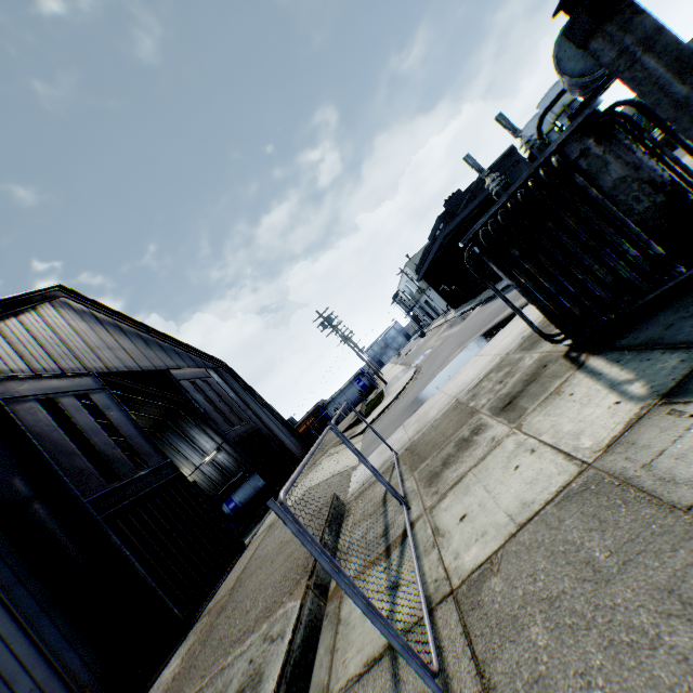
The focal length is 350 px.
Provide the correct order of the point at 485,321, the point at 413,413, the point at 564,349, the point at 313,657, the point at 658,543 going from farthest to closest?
1. the point at 485,321
2. the point at 413,413
3. the point at 564,349
4. the point at 313,657
5. the point at 658,543

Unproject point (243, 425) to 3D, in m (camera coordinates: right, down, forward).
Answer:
(-7.15, 5.43, 23.97)

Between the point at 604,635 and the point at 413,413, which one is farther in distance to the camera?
the point at 413,413

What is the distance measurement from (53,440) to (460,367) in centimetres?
1499

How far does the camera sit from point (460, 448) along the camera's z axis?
6.92m

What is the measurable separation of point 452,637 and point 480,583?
1.91ft

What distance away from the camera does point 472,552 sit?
4.14 metres

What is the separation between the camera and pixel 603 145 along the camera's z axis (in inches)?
201

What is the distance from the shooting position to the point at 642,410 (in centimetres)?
384

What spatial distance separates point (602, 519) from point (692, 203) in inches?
193

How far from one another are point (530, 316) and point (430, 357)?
14.0 m

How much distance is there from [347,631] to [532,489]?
3246mm

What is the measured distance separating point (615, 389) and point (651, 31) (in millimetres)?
3747

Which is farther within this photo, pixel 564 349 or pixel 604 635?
pixel 564 349

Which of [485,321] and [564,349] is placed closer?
[564,349]

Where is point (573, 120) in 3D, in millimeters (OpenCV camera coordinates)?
(3302, -3286, 5043)

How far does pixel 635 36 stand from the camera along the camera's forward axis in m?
3.08

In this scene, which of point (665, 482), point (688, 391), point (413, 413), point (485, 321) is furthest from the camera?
point (485, 321)

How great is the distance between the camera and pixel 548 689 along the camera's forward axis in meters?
2.39

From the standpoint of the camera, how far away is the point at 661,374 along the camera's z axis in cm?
409

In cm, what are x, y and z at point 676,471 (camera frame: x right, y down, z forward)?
(281, 106, 295)

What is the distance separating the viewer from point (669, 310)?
16.6 ft

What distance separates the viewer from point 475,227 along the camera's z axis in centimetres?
629
